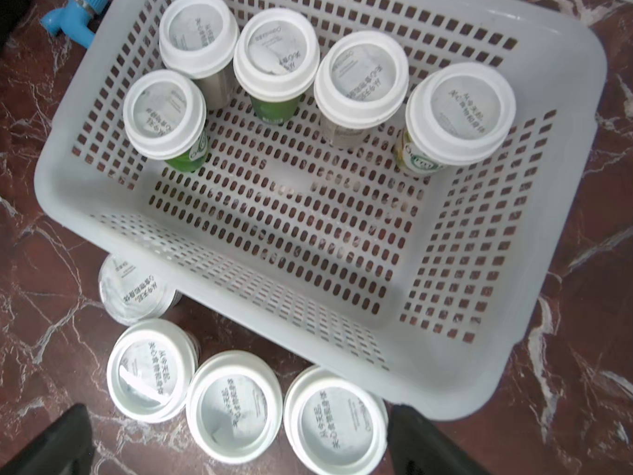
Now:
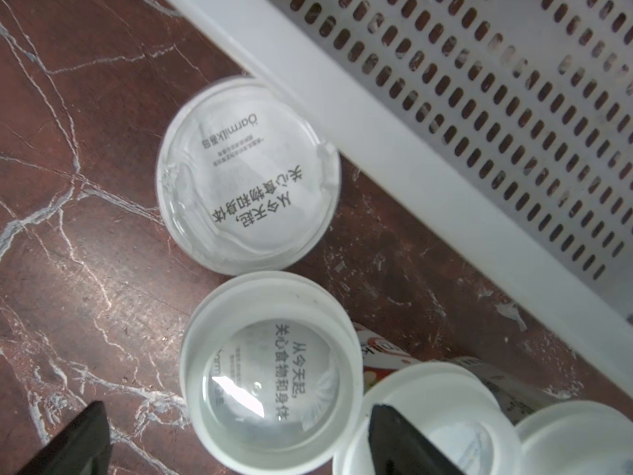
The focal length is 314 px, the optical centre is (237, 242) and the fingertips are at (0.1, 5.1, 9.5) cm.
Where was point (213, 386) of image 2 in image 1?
[122, 381]
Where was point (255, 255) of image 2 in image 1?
[143, 313]
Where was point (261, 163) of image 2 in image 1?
[138, 275]
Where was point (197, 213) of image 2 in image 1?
[117, 299]
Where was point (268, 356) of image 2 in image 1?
[148, 361]
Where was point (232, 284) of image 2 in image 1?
[129, 327]
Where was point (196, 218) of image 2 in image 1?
[116, 301]
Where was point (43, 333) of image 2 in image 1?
[65, 389]
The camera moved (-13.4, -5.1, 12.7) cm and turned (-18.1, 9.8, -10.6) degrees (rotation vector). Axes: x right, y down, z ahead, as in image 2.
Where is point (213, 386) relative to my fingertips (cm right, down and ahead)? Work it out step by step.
Match in image 1: (122, 381)
Lens distortion: small
With the camera's turn undone = (122, 381) rotated by (18.1, -9.8, 10.6) degrees = (53, 253)
Parallax in x = 53 - 213 = -160 px
Pixels from centre = 53 - 237 = -184 px
Depth = (focal length · move right - pixels from centre · move ahead) / parallax = (314 · (-13.4) - (-184) · 12.7) / (-160) = (-4207.6 - (-2336.8)) / (-160) = -1870.8 / (-160) = 11.7 cm
Right of the camera ≈ -0.9 cm
Down from the camera ≈ 5.0 cm
From the fingertips = (right, down, depth) - fingertips = (-0.9, 5.0, 11.7) - (0.1, 5.1, 9.5) = (-1.0, -0.1, 2.2) cm
If I closed now, would that point be between the fingertips? no
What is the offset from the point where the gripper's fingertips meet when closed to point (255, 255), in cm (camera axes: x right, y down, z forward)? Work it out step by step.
Match in image 1: (143, 313)
Lens distortion: small
With the camera's turn undone = (143, 313) rotated by (18.1, -9.8, 10.6) degrees = (79, 190)
Parallax in x = 79 - 255 = -176 px
Pixels from centre = 79 - 237 = -158 px
Depth = (focal length · move right - pixels from centre · move ahead) / parallax = (314 · (-13.4) - (-158) · 12.7) / (-176) = (-4207.6 - (-2006.6)) / (-176) = -2201 / (-176) = 12.5 cm
Right of the camera = (x - centre x) · depth / focal length = (255 - 237) · 12.5 / 314 = 0.7 cm
Down from the camera = (y - centre y) · depth / focal length = (255 - 242) · 12.5 / 314 = 0.5 cm
From the fingertips = (right, down, depth) - fingertips = (0.7, 0.5, 12.5) - (0.1, 5.1, 9.5) = (0.6, -4.6, 3.0) cm
If I closed now, would that point be between the fingertips? no
